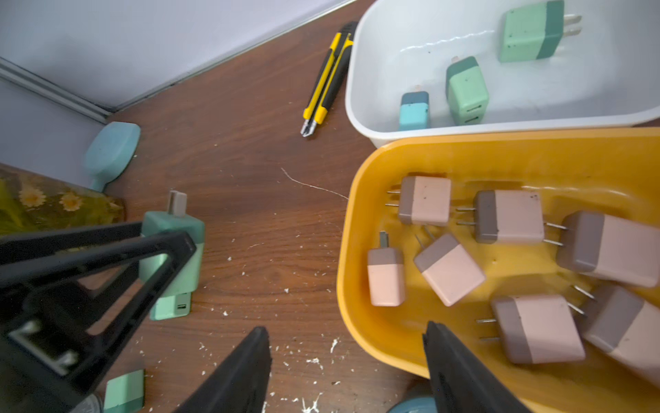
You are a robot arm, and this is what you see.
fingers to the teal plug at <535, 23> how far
~31.0 centimeters
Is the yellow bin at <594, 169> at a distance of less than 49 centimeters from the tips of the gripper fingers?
yes
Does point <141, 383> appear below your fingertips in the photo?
yes
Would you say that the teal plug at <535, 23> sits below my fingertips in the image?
no
